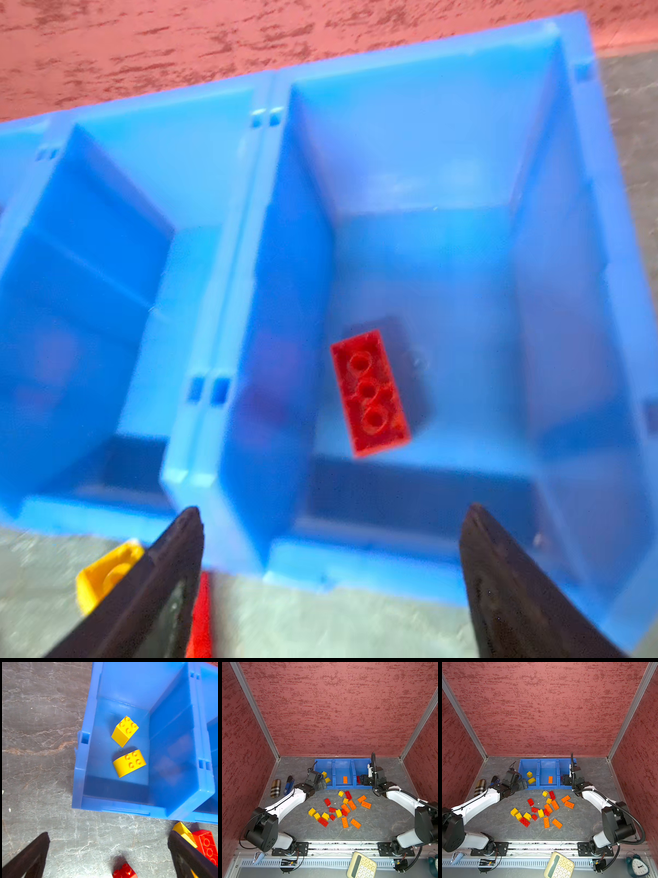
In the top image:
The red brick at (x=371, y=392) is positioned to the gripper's right.
